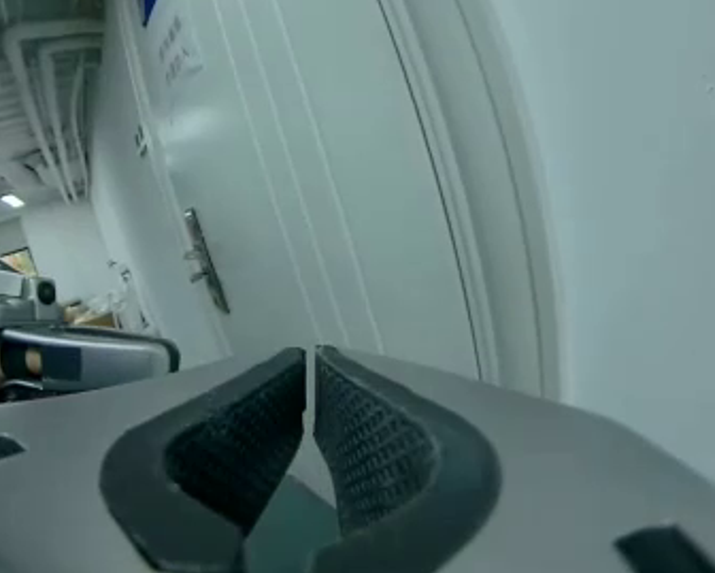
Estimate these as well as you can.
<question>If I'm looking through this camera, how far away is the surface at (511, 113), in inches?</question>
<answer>9.6</answer>
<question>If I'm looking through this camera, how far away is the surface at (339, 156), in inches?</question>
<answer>16.6</answer>
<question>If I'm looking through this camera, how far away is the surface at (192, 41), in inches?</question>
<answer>20.6</answer>
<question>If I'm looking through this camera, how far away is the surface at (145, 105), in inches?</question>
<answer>34.3</answer>
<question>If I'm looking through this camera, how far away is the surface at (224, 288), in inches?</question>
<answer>38.7</answer>
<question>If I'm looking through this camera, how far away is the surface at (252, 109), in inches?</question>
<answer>19.6</answer>
